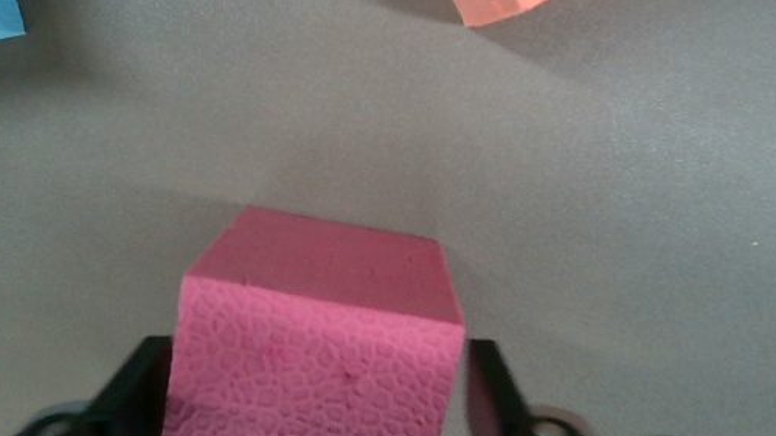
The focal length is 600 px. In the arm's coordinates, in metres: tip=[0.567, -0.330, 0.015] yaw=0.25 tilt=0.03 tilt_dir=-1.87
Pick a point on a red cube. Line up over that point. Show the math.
Red cube: at (314, 387)
Spot straight below the gripper: (319, 381)
Offset right in the picture ~ 0.003 m
Offset up in the picture ~ 0.018 m
Picture right, in the arm's axes = (cos(yaw), sin(yaw)) = (cos(0.25), sin(0.25)) = (0.969, 0.247)
Picture up, in the arm's axes = (-sin(yaw), cos(yaw)) = (-0.247, 0.969)
Move = offset right * picture right + offset up * picture up = 0.003 * (0.969, 0.247) + 0.018 * (-0.247, 0.969) = (-0.002, 0.018) m
Goal = tip + move = (0.567, -0.330) + (-0.002, 0.018) = (0.565, -0.312) m
Length of the move = sqrt((-0.002)**2 + 0.018**2) = 0.018 m
Lined up before the move (within 0.02 m)? 0.018 < 0.02, so yes
